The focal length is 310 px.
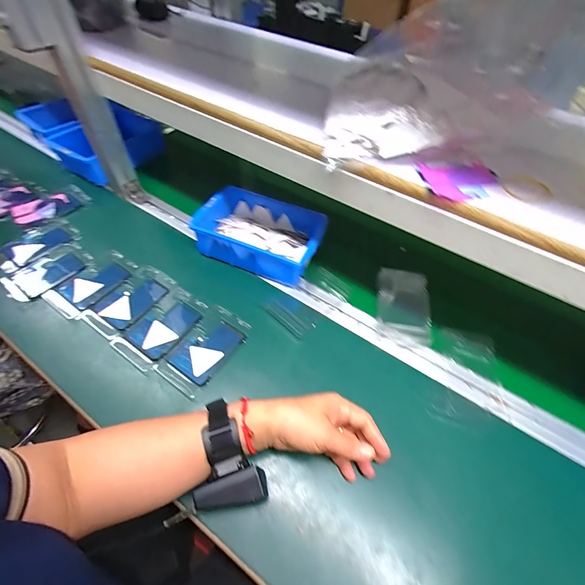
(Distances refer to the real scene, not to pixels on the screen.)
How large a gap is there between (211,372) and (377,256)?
51.6 centimetres

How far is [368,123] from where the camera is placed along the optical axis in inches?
12.67

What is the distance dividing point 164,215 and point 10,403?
54.1cm

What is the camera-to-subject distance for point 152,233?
1.848 ft

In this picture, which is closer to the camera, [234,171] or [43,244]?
[43,244]

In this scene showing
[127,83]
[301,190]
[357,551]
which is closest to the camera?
[357,551]

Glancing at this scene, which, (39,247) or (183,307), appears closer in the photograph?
(183,307)

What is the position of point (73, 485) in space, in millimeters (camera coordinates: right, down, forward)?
(-196, 173, 282)

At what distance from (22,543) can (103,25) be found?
72.0cm

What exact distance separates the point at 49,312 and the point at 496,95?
634mm

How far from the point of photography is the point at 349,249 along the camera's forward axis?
2.594 feet

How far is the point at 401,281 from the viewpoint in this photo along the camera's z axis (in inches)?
19.80

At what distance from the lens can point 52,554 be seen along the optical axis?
22.4 cm

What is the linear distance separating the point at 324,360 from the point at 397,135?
0.961 ft

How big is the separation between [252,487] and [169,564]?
0.241 meters

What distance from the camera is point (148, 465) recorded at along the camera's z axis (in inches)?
11.76

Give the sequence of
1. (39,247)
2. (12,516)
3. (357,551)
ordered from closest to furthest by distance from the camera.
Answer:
(12,516), (357,551), (39,247)

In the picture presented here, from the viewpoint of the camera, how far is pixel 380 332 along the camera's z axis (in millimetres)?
454

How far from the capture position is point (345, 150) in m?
0.327

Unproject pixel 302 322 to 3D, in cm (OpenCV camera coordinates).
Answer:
(1.5, 4.4, 46.7)

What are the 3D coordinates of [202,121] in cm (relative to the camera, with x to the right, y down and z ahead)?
(-11.3, -21.4, 39.4)

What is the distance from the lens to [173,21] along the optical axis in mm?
592
